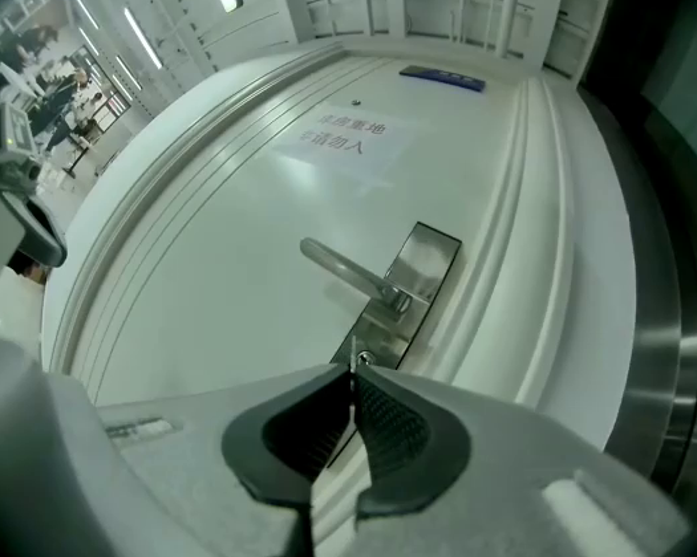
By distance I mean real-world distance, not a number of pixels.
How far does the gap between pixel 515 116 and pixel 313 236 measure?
1.786 feet

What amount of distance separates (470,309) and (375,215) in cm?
18.1

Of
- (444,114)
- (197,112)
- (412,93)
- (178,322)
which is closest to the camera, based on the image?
(178,322)

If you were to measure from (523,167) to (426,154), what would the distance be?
169 millimetres

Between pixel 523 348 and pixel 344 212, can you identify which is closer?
pixel 523 348

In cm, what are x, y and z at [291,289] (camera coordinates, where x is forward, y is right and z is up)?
(26.5, -7.7, -1.6)

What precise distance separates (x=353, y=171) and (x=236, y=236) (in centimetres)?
23.6

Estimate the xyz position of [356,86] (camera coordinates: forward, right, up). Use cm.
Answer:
(47.6, 2.2, 60.4)

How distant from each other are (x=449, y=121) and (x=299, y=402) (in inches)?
21.18

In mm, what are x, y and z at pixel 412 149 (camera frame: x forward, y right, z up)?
(323, 120, 242)

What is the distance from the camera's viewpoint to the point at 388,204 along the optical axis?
0.937 feet

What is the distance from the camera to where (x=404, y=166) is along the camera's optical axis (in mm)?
310

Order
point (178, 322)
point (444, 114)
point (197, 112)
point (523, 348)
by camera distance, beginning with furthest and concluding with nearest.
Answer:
point (197, 112)
point (444, 114)
point (178, 322)
point (523, 348)

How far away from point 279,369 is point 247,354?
2.01 inches

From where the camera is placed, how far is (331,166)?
13.42 inches

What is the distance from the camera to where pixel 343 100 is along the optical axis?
447 mm

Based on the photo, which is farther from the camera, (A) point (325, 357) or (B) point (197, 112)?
(B) point (197, 112)

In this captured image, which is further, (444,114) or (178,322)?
(444,114)

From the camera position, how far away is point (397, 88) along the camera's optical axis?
0.436 meters

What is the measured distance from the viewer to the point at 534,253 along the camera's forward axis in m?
0.175

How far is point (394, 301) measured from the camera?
17.9 cm

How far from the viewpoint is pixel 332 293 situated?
253 mm

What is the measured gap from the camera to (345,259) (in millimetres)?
197
